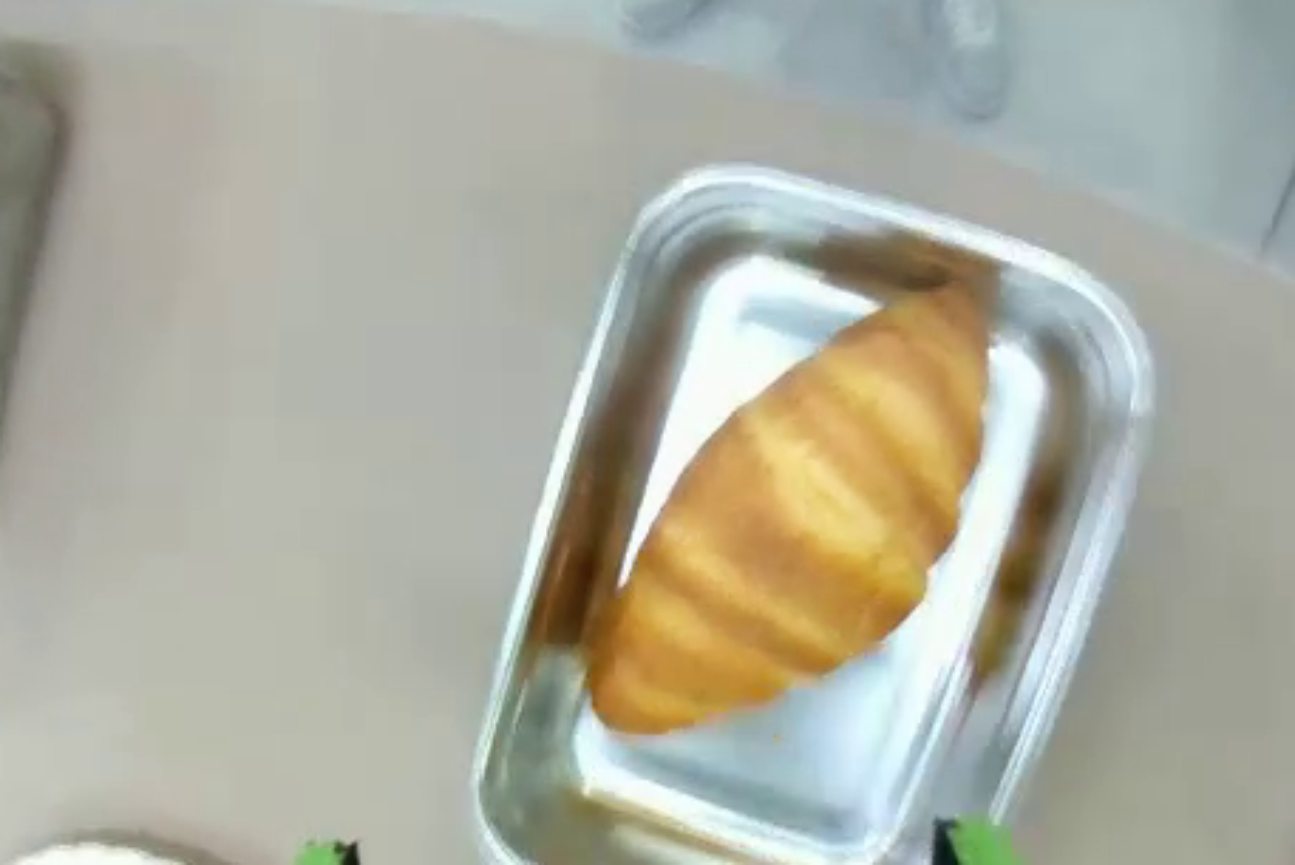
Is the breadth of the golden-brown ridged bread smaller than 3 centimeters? No
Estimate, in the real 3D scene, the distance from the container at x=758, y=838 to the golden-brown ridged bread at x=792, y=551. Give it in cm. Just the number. 10.1
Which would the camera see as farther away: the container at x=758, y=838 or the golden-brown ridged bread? container
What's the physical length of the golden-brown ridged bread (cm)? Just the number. 14.0
